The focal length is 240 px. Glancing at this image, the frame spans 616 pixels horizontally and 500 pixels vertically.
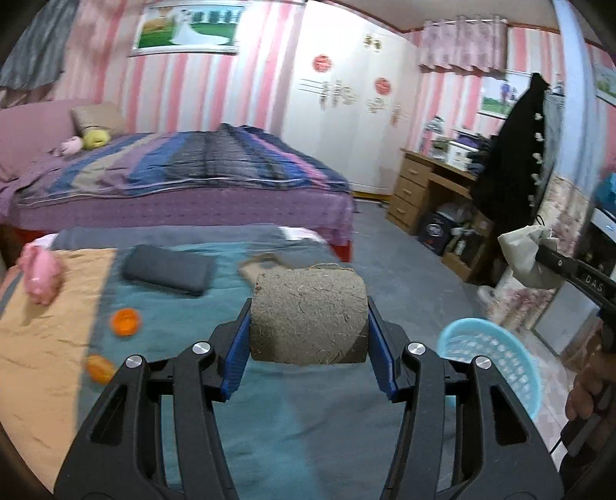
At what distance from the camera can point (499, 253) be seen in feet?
4.453

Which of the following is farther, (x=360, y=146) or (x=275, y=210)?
(x=360, y=146)

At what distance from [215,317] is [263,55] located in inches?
113.55

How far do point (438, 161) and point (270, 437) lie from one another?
2.092m

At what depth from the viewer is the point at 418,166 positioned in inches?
74.73

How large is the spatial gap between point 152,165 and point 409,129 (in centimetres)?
276.4

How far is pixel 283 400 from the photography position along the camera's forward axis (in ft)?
0.684

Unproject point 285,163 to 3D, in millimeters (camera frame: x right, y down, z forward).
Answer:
(-106, -382, 1066)

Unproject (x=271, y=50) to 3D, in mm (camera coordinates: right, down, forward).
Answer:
(-419, -2237, 2037)

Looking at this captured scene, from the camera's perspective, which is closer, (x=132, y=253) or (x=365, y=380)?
(x=365, y=380)

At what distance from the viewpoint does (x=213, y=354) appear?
6.9 centimetres

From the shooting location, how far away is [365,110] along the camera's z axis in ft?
7.258

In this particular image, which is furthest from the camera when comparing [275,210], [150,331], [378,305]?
[378,305]

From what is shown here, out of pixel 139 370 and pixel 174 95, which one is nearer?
pixel 139 370

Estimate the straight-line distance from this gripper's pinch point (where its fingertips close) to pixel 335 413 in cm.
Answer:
15.7

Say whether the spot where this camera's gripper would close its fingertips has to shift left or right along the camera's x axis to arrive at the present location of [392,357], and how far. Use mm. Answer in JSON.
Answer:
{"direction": "right", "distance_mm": 29}

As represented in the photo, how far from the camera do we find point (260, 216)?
37.09 inches

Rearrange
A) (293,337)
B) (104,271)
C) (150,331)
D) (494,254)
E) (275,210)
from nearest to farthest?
(293,337)
(150,331)
(104,271)
(275,210)
(494,254)

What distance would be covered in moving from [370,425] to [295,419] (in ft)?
0.260

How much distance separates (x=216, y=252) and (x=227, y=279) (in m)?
0.065

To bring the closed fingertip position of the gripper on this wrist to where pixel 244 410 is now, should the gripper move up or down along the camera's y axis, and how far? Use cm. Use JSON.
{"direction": "down", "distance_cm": 13.0}

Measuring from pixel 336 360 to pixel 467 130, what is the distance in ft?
7.799

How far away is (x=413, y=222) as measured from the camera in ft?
6.614

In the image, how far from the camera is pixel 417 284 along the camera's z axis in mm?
1365

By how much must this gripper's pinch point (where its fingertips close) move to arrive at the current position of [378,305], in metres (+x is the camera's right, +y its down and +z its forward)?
(0.352, 0.270, 0.997)

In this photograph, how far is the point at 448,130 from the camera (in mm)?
1985

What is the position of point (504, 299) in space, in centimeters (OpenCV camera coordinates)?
(108.0, 30.1, 94.4)
